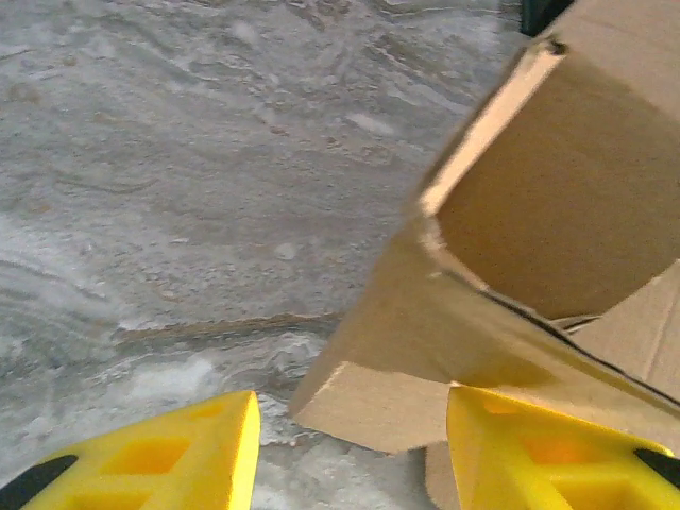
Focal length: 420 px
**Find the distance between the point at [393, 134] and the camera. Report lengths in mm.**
Depth: 282 millimeters.

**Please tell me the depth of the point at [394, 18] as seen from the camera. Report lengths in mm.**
About 340 millimeters.

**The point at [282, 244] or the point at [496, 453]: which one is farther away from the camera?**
The point at [282, 244] is more distant.

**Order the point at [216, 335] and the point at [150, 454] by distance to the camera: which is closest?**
I'd say the point at [150, 454].

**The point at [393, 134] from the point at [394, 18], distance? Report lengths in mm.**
Best guess: 127 millimeters.

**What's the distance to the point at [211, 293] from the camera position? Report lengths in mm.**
I'd say 204 millimeters.

